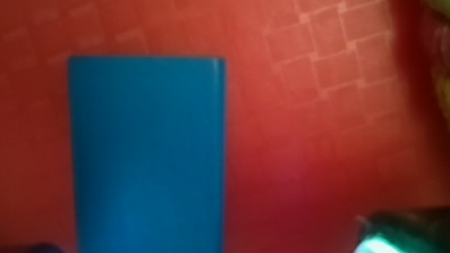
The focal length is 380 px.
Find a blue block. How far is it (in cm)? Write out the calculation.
Location: (149, 199)
Edge pixels: (76, 206), (223, 206)
Span in the image = 223 - 76 = 147 px
True span: about 3.0 cm
Depth = focal length * true span / span in the image = 380 * 3.0 / 147 = 7.8 cm
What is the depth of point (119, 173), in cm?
7.3
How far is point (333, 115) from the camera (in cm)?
8.2
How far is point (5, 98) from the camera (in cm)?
8.4
